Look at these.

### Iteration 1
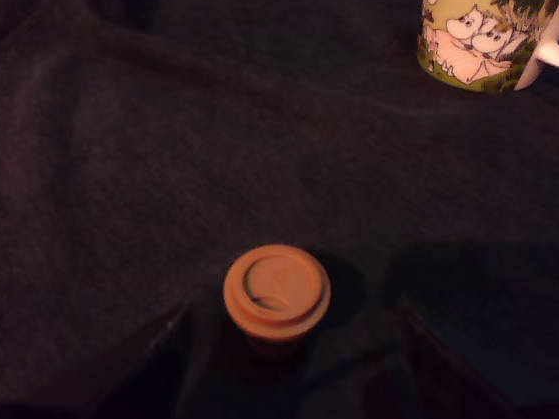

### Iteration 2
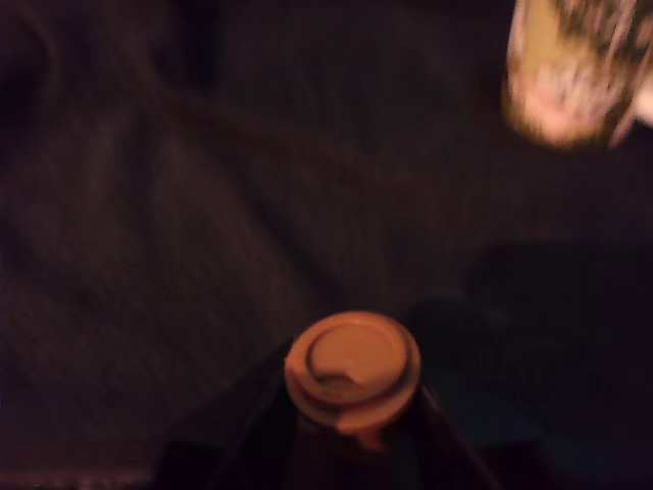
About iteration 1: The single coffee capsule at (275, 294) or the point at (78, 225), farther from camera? the point at (78, 225)
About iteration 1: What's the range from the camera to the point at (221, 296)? about 16.4 centimetres
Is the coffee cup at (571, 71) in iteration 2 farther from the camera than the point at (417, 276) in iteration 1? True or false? true
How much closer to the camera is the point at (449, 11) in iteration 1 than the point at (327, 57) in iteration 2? 7.7 centimetres
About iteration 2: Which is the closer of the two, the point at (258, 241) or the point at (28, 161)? the point at (258, 241)
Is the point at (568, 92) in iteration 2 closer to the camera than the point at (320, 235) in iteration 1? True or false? false
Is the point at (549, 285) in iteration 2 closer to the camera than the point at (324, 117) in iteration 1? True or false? true
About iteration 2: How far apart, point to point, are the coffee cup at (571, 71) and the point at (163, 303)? about 20.7 centimetres
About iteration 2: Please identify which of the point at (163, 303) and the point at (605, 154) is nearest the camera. the point at (163, 303)
